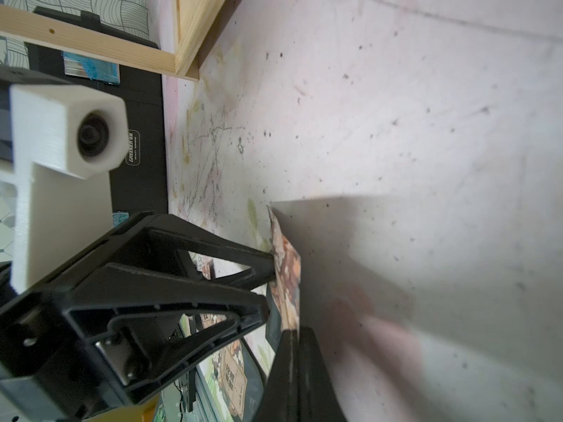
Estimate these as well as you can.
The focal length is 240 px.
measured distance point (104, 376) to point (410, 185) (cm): 15.3
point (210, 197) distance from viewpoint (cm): 25.7
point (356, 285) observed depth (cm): 9.6
